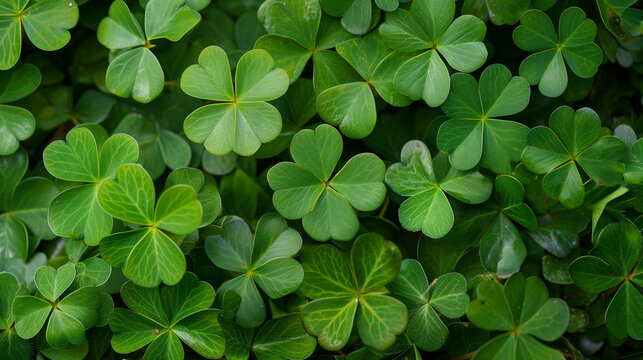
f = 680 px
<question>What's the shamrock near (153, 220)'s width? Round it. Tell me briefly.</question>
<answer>Just about 0.03 meters.</answer>
